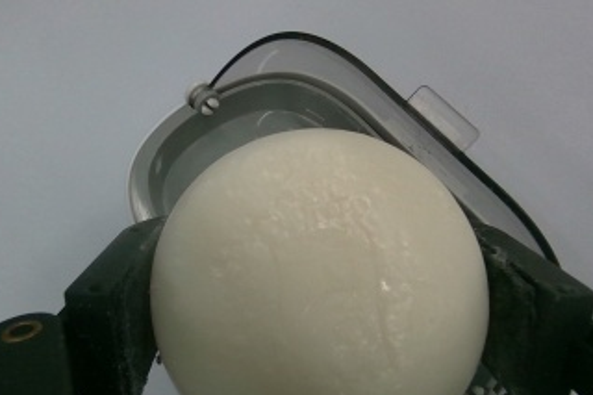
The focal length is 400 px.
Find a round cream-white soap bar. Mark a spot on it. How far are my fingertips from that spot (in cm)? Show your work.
Where the fingertips would meet: at (307, 245), depth ≈ 11.2 cm
Round cream-white soap bar: at (321, 297), depth ≈ 6.8 cm
Forward = object depth - fingertip depth = 6.8 - 11.2 = -4.4 cm
Right of the fingertips ≈ -0.1 cm
Down from the fingertips ≈ 0.6 cm
Distance = √(forward² + right² + down²) = √((-4.4)² + (-0.1)² + 0.6²) = 4.4 cm
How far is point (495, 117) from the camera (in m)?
0.173
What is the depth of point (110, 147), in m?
0.191
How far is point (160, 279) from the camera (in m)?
0.077
